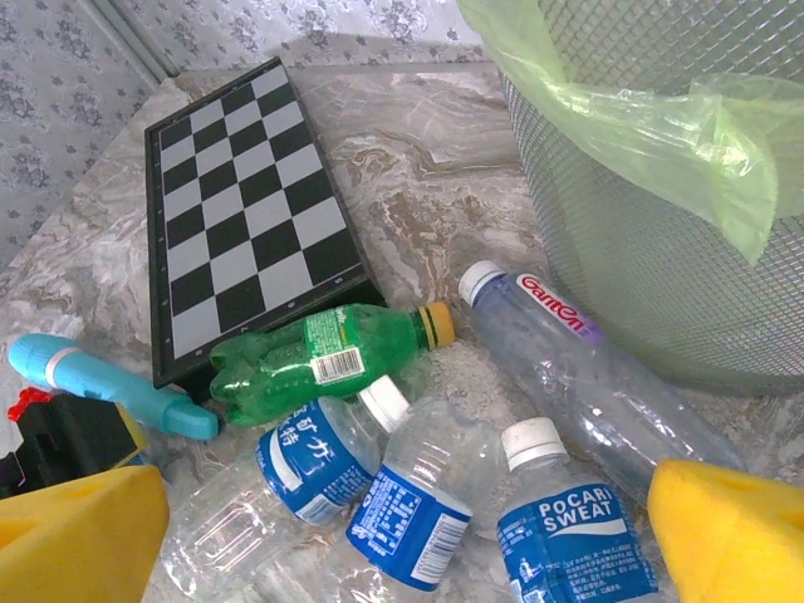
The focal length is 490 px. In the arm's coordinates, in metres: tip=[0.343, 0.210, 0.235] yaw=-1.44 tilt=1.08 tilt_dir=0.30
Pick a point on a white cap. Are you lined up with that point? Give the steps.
White cap: at (529, 440)
Spot straight below the gripper: (521, 573)
Gap right in the picture ~ 0.013 m
Gap up in the picture ~ 0.062 m
Picture right, in the arm's axes = (cos(yaw), sin(yaw)) = (cos(-1.44), sin(-1.44)) = (0.130, -0.991)
Picture up, in the arm's axes = (-sin(yaw), cos(yaw)) = (0.991, 0.130)
Move = gap right * picture right + gap up * picture up = 0.013 * (0.130, -0.991) + 0.062 * (0.991, 0.130) = (0.063, -0.005) m
New position = tip + move = (0.343, 0.210) + (0.063, -0.005) = (0.406, 0.205) m
Distance to move = sqrt(0.063**2 + (-0.005)**2) = 0.063 m
Lined up (within 0.02 m)? 0.063 >= 0.02, so no
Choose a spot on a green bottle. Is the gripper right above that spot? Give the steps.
Green bottle: at (333, 352)
Spot straight below the gripper: (521, 573)
Gap right in the picture ~ -0.095 m
Gap up in the picture ~ 0.127 m
Picture right, in the arm's axes = (cos(yaw), sin(yaw)) = (cos(-1.44), sin(-1.44)) = (0.130, -0.991)
Picture up, in the arm's axes = (-sin(yaw), cos(yaw)) = (0.991, 0.130)
Move = gap right * picture right + gap up * picture up = -0.095 * (0.130, -0.991) + 0.127 * (0.991, 0.130) = (0.114, 0.111) m
New position = tip + move = (0.343, 0.210) + (0.114, 0.111) = (0.457, 0.321) m
Distance to move = sqrt(0.114**2 + 0.111**2) = 0.159 m
Lined up (within 0.02 m)? 0.159 >= 0.02, so no
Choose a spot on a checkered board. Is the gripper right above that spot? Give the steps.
Checkered board: at (253, 238)
Spot straight below the gripper: (521, 573)
Gap right in the picture ~ -0.183 m
Gap up in the picture ~ 0.257 m
Picture right, in the arm's axes = (cos(yaw), sin(yaw)) = (cos(-1.44), sin(-1.44)) = (0.130, -0.991)
Picture up, in the arm's axes = (-sin(yaw), cos(yaw)) = (0.991, 0.130)
Move = gap right * picture right + gap up * picture up = -0.183 * (0.130, -0.991) + 0.257 * (0.991, 0.130) = (0.231, 0.215) m
New position = tip + move = (0.343, 0.210) + (0.231, 0.215) = (0.574, 0.425) m
Distance to move = sqrt(0.231**2 + 0.215**2) = 0.316 m
Lined up (within 0.02 m)? 0.316 >= 0.02, so no
